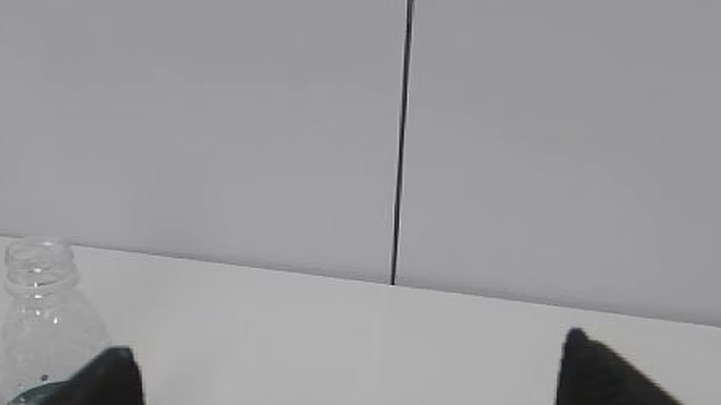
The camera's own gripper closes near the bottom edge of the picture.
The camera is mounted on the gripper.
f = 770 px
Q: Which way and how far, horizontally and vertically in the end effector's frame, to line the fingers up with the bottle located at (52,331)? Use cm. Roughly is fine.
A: Move the gripper 14 centimeters to the left and 12 centimeters down.
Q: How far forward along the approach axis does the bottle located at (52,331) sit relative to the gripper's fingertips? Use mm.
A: Roughly 223 millimeters ahead of the tips.
